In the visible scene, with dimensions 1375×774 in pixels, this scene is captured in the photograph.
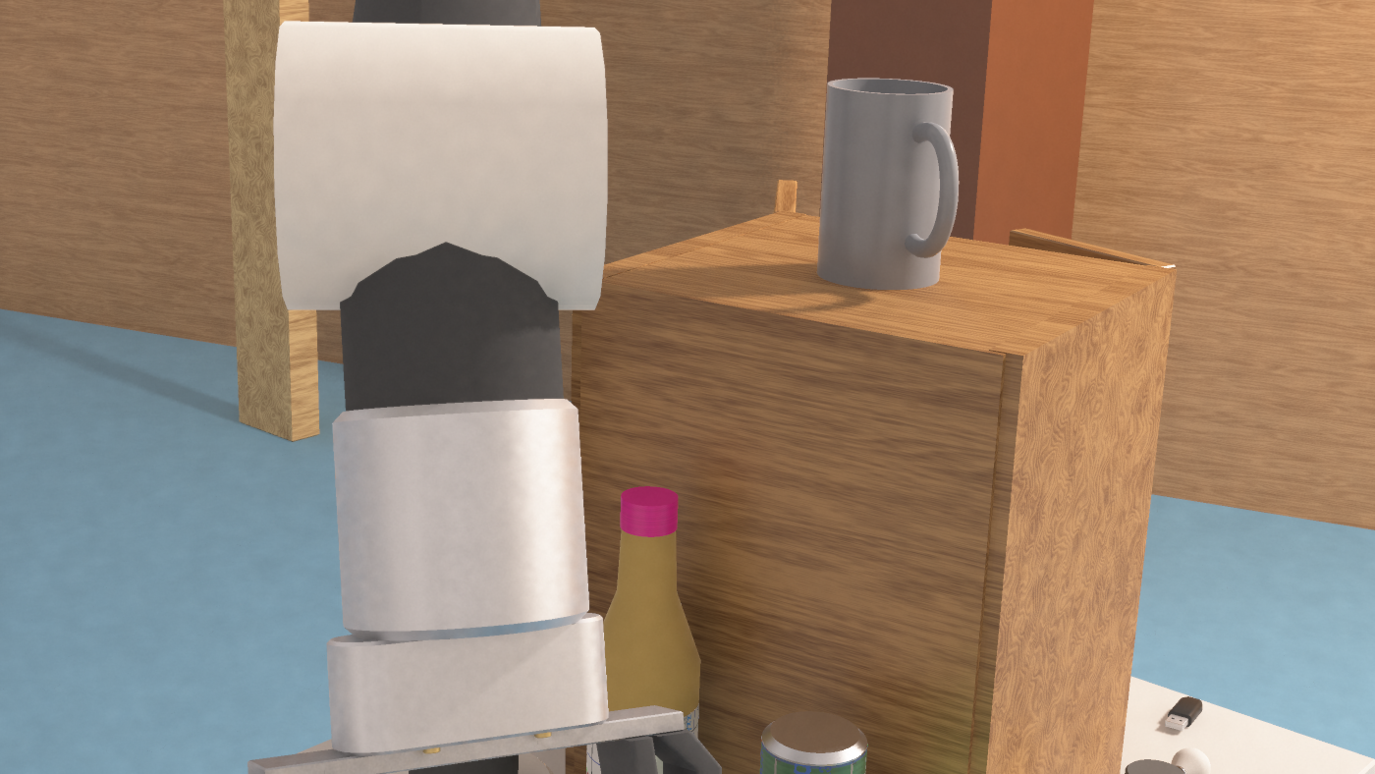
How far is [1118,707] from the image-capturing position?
1.128 meters

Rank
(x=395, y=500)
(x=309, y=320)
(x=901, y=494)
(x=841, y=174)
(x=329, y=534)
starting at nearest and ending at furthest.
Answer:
(x=395, y=500)
(x=901, y=494)
(x=841, y=174)
(x=329, y=534)
(x=309, y=320)

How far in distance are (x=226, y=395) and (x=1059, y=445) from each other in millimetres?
3646

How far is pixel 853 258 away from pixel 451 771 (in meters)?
0.362

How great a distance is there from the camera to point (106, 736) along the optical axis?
106.74 inches

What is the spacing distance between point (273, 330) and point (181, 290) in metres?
0.900

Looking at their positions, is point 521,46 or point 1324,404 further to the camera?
point 1324,404

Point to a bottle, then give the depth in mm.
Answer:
(649, 618), 953 mm

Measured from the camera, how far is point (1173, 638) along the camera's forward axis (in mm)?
3179

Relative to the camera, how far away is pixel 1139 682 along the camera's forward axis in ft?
4.239

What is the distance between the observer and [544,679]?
52.6 cm

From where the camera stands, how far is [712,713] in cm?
101.6

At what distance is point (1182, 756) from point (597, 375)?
1.482 feet

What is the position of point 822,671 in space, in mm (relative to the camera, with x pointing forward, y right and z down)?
(970, 72, 151)

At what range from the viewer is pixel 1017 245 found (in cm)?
116.1

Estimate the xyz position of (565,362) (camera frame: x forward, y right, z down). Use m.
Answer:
(4.381, -0.293, -0.058)

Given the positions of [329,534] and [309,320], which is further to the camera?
[309,320]

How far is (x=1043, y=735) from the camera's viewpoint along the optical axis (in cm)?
100.7
